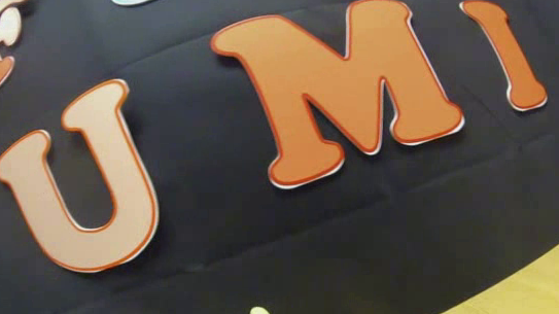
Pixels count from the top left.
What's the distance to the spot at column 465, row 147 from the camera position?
about 24.5 in
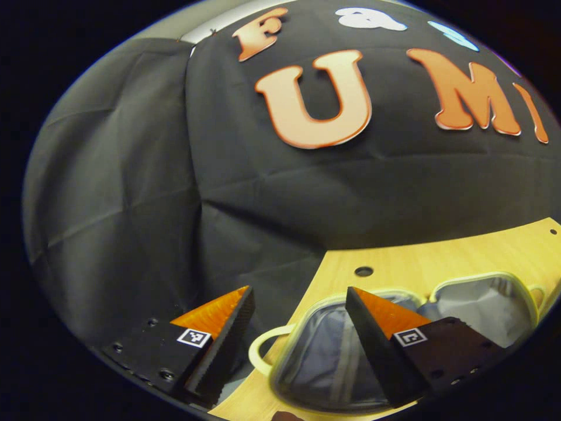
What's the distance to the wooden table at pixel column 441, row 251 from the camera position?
about 15.8 in
